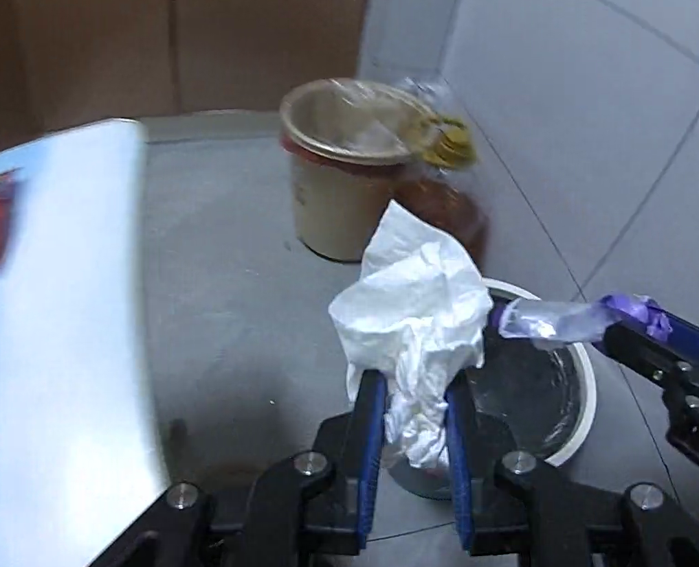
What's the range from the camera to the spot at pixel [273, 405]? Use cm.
63.8
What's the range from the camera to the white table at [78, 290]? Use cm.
19.9
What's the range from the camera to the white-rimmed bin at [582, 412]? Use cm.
38.8
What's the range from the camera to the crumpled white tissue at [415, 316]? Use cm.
11.0
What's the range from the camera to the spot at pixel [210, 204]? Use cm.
90.5
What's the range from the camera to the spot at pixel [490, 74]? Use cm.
60.1
